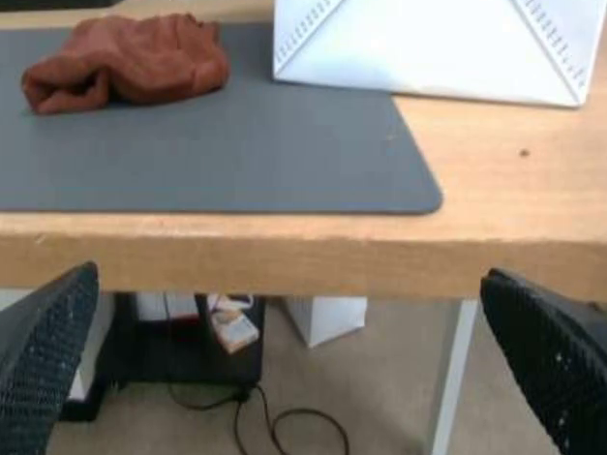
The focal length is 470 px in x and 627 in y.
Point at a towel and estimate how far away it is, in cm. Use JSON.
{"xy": [127, 61], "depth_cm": 30.4}
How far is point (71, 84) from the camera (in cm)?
30.7
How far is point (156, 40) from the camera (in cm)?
35.1
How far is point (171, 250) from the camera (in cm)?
19.2
